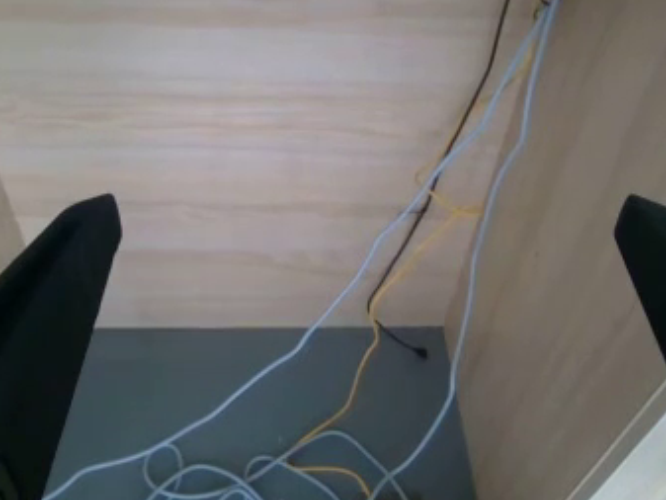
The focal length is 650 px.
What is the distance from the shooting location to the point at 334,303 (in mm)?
1185

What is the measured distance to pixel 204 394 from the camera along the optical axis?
3.749ft

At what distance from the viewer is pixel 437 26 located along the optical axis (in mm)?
821

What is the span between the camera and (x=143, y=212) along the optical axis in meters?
1.014

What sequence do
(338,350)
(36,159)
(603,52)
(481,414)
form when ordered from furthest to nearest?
(338,350)
(481,414)
(36,159)
(603,52)

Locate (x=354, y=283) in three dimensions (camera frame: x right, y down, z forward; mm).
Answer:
(38, 62, 1150)

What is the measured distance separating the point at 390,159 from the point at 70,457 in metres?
0.688

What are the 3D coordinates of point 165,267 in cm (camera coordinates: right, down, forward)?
(-27.4, 3.3, 110.7)

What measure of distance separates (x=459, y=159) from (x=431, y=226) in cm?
13.6

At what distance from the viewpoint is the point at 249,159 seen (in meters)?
0.953

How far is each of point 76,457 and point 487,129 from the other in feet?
2.634

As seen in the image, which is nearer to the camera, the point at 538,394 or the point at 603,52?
the point at 603,52

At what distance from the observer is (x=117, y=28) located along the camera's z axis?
80.1cm

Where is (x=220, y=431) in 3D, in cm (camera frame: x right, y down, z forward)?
(-18.3, 30.0, 110.2)

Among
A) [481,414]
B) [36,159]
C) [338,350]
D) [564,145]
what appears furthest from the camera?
[338,350]

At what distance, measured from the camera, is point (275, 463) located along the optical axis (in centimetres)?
107.2

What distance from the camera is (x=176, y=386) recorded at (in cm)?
114.9

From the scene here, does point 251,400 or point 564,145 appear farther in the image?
point 251,400

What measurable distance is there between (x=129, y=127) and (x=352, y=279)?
44.8 centimetres

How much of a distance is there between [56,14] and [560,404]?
742 millimetres

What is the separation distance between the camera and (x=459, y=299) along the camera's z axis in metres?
1.161

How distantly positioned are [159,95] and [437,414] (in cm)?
68.2

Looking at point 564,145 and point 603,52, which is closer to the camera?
point 603,52
